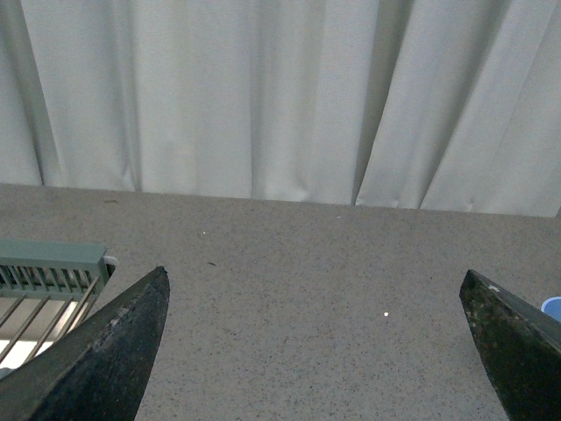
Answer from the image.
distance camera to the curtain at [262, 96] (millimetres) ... 562
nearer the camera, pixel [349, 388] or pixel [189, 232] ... pixel [349, 388]
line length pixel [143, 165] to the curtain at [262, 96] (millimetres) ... 248
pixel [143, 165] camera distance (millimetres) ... 627
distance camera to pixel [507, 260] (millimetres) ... 564
